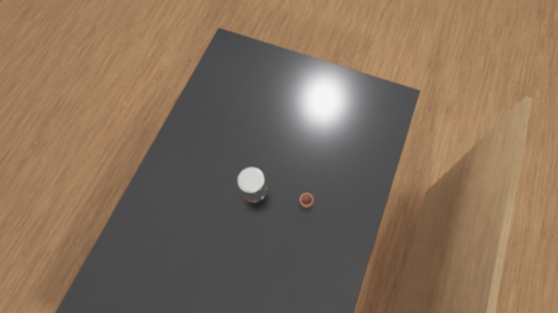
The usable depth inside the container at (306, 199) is 2.5 cm.
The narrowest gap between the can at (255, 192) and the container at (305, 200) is 10.4 cm.
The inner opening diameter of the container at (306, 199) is 3.4 cm.
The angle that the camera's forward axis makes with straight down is 22 deg.
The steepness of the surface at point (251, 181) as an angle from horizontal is 0 deg.
